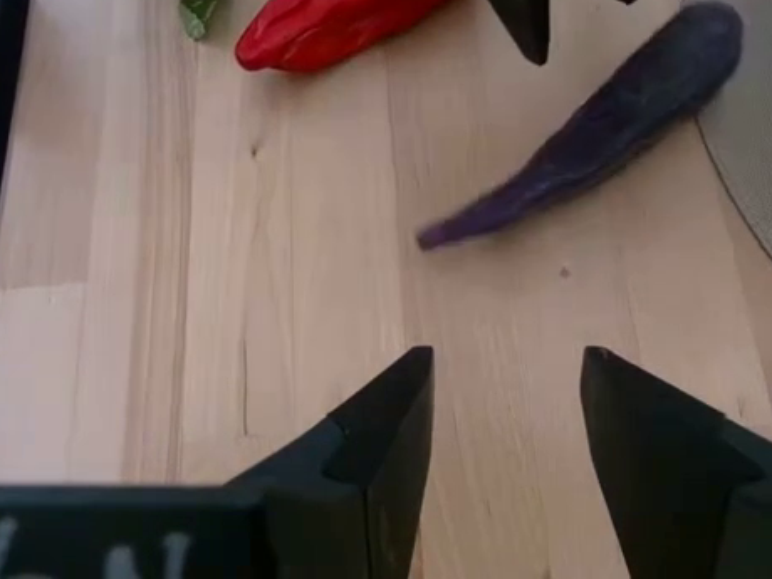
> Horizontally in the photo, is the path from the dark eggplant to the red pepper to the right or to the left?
Left
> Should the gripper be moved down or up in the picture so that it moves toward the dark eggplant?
Up
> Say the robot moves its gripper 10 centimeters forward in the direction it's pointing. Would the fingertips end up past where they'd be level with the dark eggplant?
No
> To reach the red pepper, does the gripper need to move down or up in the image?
Up
